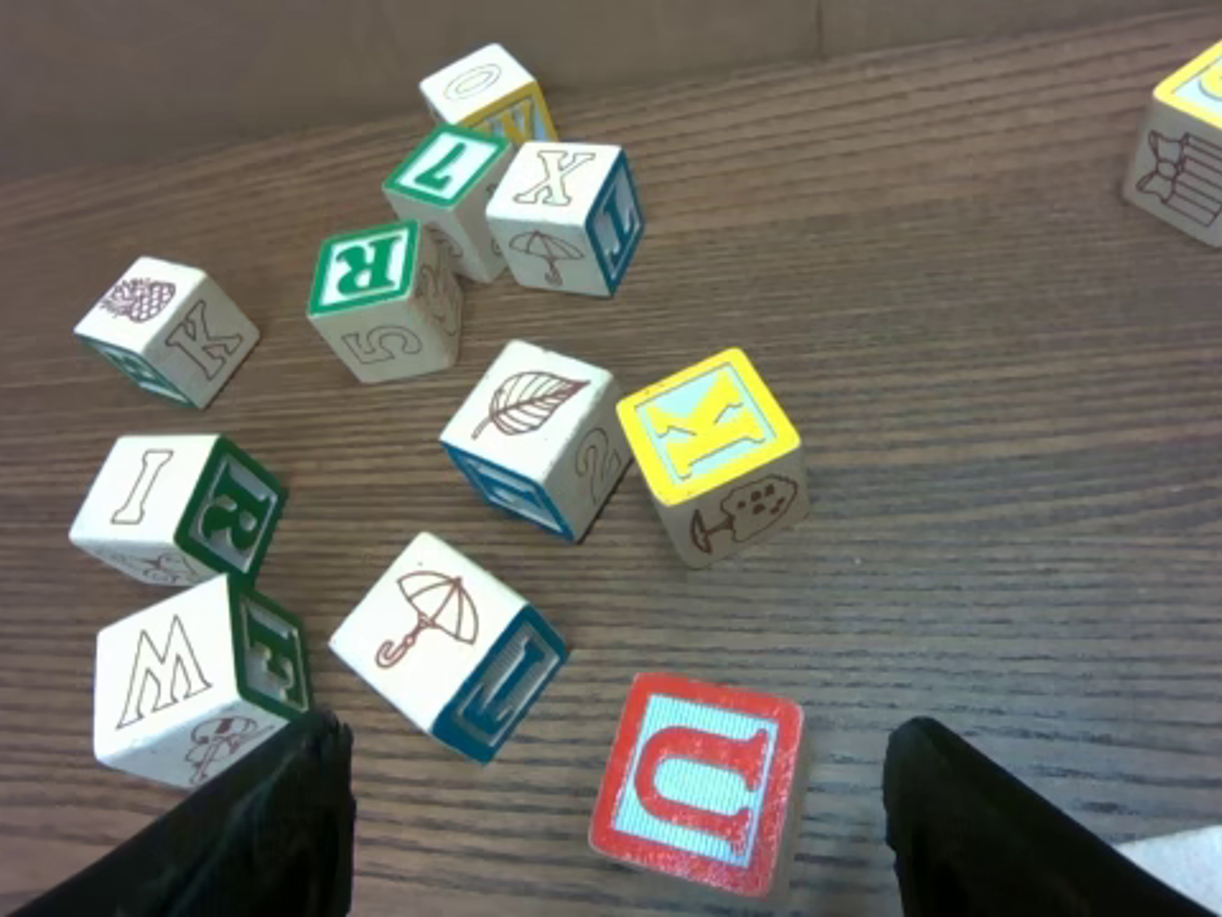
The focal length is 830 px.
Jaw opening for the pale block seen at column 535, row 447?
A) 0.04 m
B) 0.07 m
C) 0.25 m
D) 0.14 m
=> A
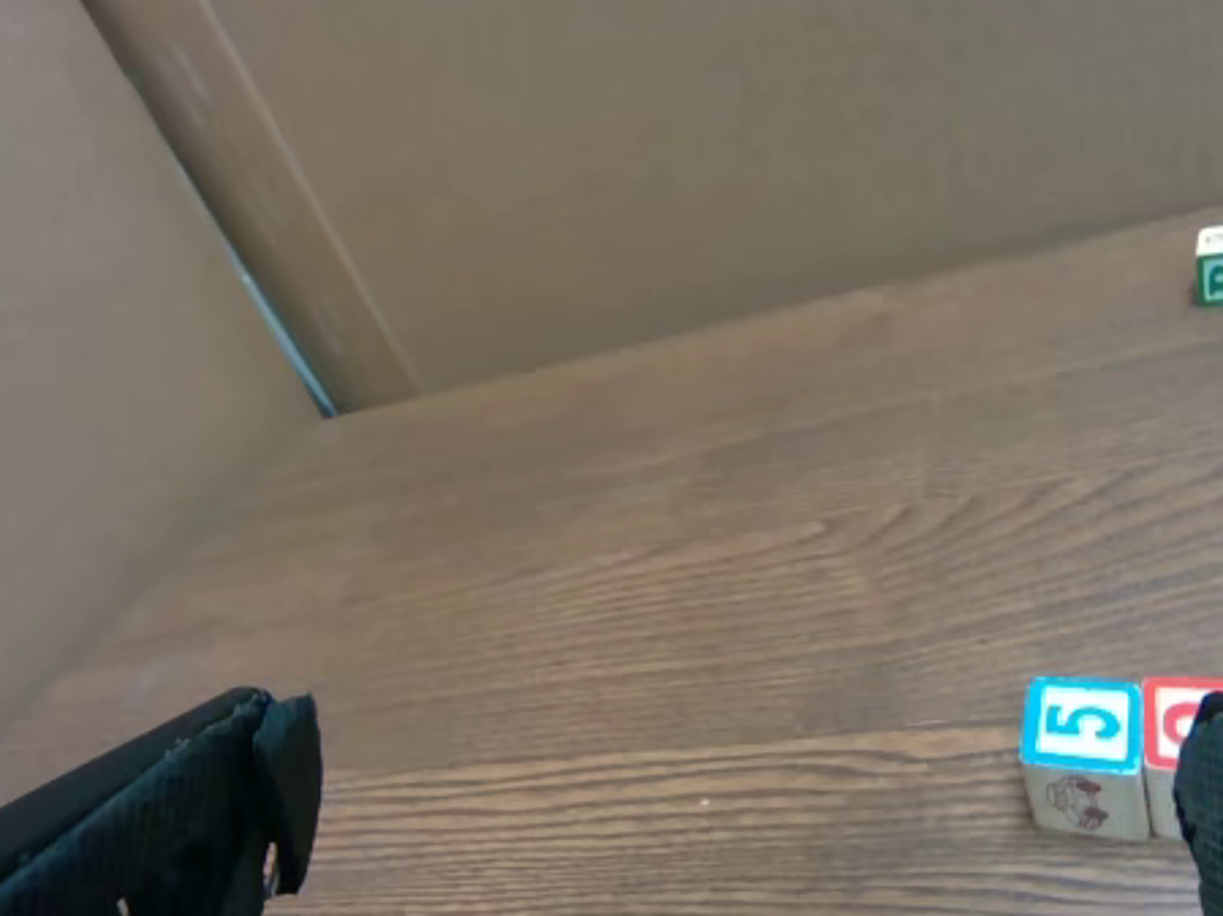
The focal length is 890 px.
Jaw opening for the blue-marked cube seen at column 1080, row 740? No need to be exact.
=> 0.03 m
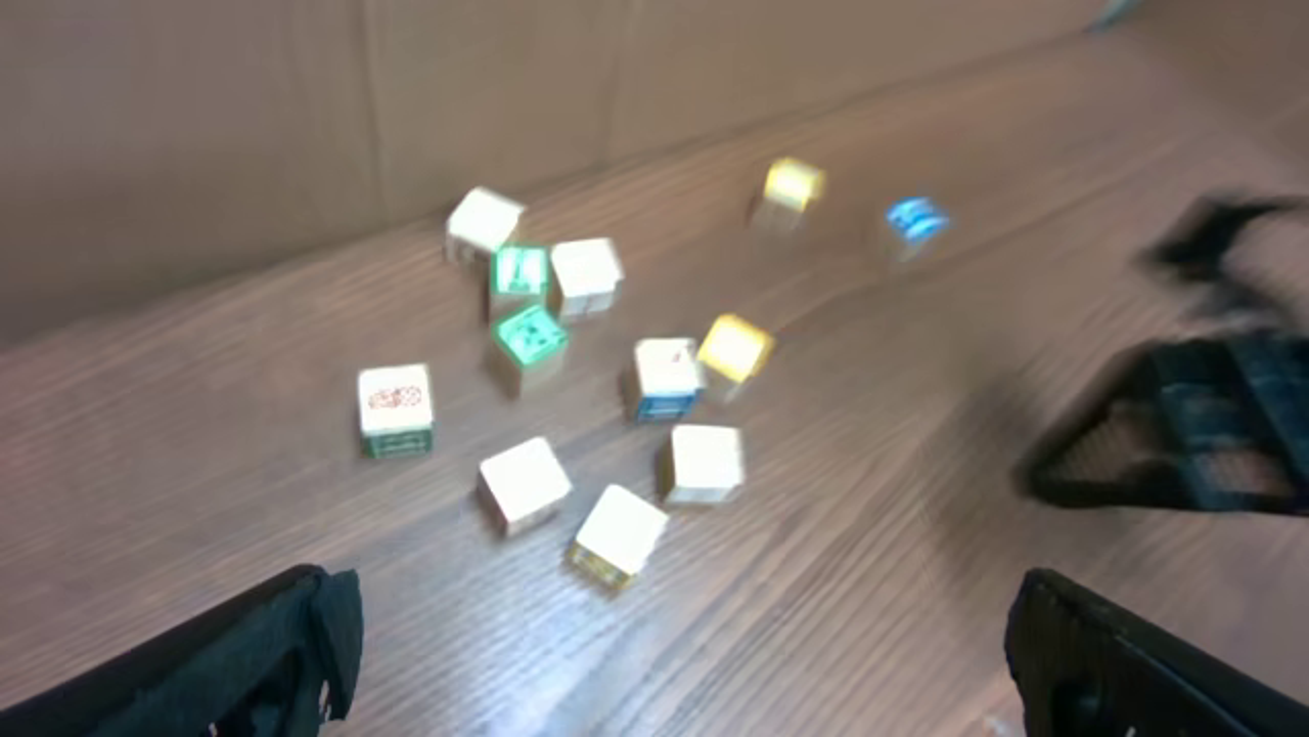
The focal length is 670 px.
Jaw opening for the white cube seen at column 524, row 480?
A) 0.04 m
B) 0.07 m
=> A
